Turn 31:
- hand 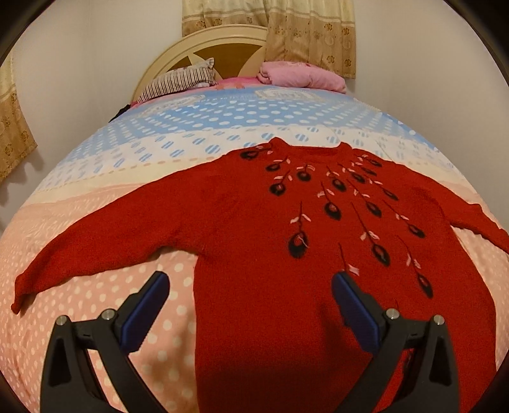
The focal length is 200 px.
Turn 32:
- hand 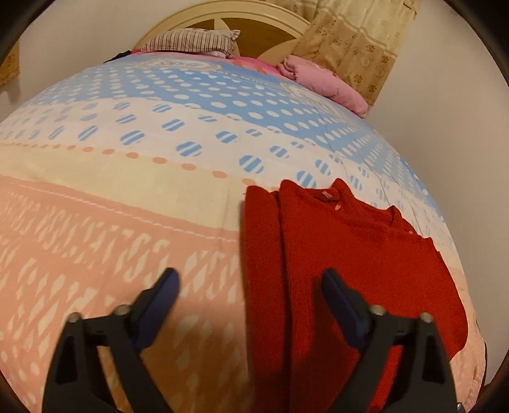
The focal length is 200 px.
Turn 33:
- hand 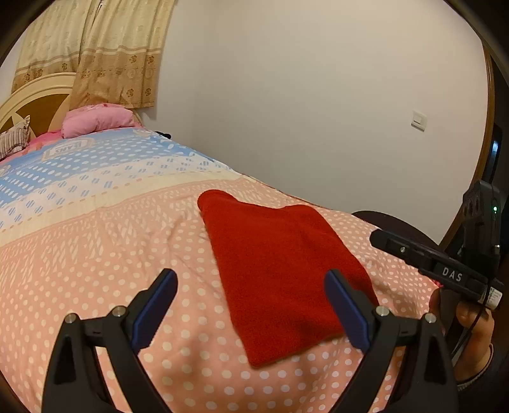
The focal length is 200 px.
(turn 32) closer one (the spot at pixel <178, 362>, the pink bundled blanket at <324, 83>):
The spot at pixel <178, 362>.
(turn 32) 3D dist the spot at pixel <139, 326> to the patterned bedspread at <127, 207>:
11 cm.
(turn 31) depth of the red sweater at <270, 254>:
18 cm.
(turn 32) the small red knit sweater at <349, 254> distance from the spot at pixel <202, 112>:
29 cm.
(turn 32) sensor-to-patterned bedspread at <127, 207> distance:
14 cm.
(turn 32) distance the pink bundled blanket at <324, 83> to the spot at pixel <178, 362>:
121 cm.
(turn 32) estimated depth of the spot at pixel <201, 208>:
16 cm.
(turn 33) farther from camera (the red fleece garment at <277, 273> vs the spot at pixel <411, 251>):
The red fleece garment at <277, 273>.
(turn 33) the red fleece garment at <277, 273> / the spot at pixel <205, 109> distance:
197 cm.
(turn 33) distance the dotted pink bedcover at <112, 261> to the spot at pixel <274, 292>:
23 cm.
